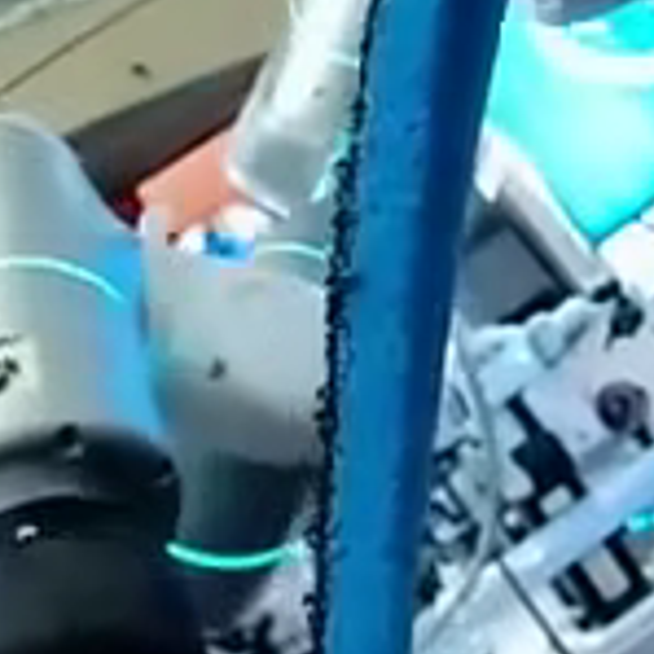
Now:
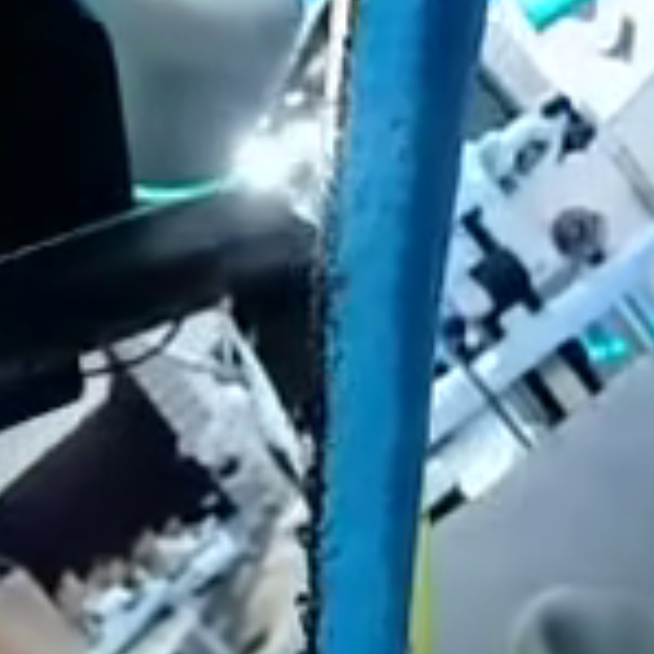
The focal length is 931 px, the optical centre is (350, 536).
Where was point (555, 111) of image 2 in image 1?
[605, 296]
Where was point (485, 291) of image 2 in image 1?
[526, 474]
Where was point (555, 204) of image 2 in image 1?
[600, 378]
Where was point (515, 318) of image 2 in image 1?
[558, 503]
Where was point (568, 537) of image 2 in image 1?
out of view
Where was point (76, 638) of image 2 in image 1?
out of view
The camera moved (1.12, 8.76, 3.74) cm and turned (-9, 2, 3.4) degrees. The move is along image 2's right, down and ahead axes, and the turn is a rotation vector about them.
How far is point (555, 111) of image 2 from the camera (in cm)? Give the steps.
Same point in image 1: (605, 296)
Lens distortion: too large to triangulate
Depth by eye ≈ 272.5 cm
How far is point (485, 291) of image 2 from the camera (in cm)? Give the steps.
Same point in image 1: (526, 474)
Lens distortion: too large to triangulate
Depth by eye ≈ 311.6 cm
